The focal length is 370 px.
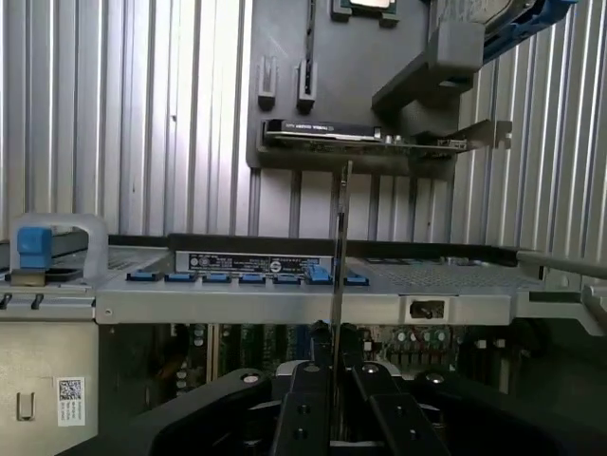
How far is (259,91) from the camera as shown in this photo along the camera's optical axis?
0.325 metres

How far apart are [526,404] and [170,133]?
33.6cm

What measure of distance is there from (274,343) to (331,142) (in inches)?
7.48

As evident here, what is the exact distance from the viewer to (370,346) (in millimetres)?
347

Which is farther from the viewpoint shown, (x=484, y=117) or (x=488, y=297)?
(x=484, y=117)

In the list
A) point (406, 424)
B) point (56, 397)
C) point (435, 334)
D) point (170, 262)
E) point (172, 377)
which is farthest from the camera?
point (435, 334)

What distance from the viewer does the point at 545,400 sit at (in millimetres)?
324

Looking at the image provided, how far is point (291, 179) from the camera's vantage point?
0.361m

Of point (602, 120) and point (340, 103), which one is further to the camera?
point (602, 120)

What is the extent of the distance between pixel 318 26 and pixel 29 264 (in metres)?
0.303

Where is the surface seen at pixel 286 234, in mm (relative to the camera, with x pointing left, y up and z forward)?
(15, -2, 362)

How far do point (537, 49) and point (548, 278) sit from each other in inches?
9.82

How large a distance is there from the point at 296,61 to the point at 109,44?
0.550 ft

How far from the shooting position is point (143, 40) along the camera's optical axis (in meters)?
0.334

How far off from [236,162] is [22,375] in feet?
0.756

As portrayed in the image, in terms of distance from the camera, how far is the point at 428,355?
366 mm

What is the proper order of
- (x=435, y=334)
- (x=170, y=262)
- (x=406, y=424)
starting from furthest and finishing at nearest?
(x=435, y=334)
(x=170, y=262)
(x=406, y=424)

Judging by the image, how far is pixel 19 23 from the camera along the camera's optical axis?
1.050 ft

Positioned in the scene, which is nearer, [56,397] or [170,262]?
[56,397]

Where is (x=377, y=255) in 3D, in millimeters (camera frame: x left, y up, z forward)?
(-72, -22, 357)

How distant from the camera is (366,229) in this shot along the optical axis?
1.220 feet

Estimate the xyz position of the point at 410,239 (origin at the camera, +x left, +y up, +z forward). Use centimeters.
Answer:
(-10.9, -0.8, 37.8)

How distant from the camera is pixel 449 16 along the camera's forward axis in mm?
313
